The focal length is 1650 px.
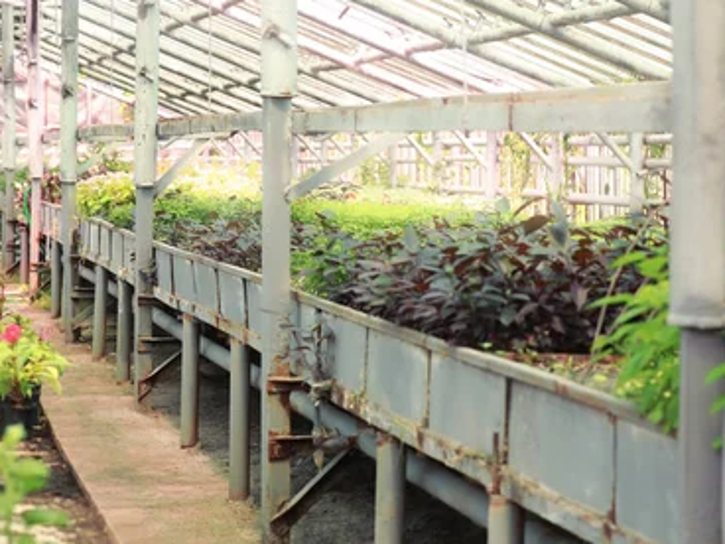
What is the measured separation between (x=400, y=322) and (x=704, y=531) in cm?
210

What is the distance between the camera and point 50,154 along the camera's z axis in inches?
1206

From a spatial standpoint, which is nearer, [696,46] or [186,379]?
[696,46]

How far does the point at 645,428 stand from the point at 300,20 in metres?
12.5

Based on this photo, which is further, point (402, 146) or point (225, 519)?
point (402, 146)

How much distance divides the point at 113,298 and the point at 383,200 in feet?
12.2

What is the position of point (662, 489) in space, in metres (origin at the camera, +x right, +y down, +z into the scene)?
(0.59, 0.42, 3.24)

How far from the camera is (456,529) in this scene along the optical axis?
6.62m

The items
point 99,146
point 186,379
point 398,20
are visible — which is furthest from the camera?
point 99,146

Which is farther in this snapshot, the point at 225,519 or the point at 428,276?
the point at 225,519

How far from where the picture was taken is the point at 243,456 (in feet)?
23.7

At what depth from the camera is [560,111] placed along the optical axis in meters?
3.88

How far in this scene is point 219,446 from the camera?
28.8 ft

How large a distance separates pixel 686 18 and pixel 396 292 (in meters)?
2.08

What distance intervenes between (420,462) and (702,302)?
2.20 meters

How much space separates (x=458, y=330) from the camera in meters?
4.54

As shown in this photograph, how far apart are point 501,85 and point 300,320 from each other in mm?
8254

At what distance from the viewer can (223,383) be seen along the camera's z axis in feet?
35.8

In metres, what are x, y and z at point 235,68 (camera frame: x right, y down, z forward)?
(-1.56, -2.51, 20.32)

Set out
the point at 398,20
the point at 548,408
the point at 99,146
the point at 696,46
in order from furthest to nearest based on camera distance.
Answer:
the point at 99,146 > the point at 398,20 > the point at 548,408 > the point at 696,46

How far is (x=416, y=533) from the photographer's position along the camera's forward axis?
6.67 meters

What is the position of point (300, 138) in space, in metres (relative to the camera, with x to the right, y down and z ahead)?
(-0.78, -1.66, 20.67)

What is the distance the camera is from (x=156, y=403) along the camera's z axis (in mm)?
10237
